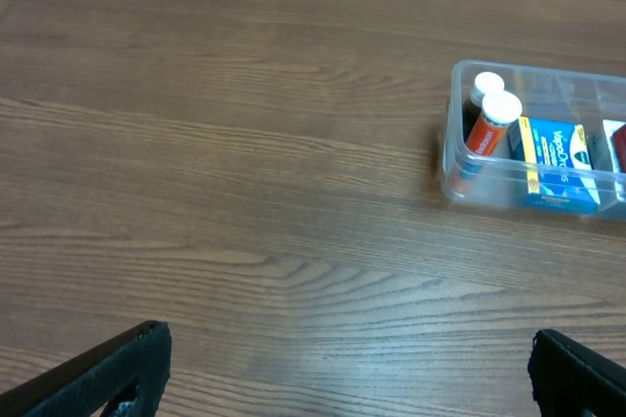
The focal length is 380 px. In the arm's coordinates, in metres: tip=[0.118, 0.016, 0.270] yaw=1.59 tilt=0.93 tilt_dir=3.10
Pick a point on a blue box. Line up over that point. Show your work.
Blue box: pixel (547, 140)
Where the gripper would land: (325, 384)
Error right in the image ≈ 0.252 m
Error up in the image ≈ 0.260 m
Image right, in the arm's axes = (cos(yaw), sin(yaw)) = (cos(1.59), sin(1.59)) = (-0.019, 1.000)
Image up, in the arm's axes = (-sin(yaw), cos(yaw)) = (-1.000, -0.019)
Move = error right × image right + error up × image up = 0.252 × (-0.019, 1.000) + 0.260 × (-1.000, -0.019) = (-0.265, 0.247) m
Goal = tip + move = (0.118, 0.016) + (-0.265, 0.247) = (-0.147, 0.263) m
Distance to move = √((-0.265)² + 0.247²) = 0.362 m
Lined up before moving (within 0.02 m)? 0.362 ≥ 0.02, so no
